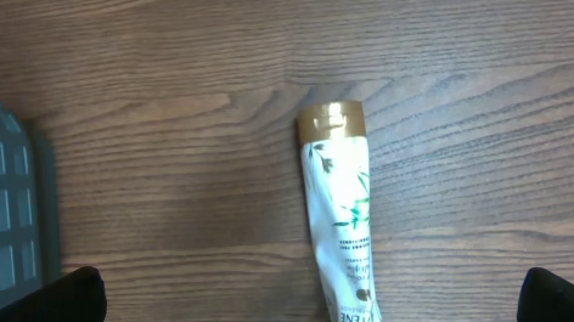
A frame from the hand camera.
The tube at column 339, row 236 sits 0.169 m from the gripper's fingertips.
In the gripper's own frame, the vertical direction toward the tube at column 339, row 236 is down.
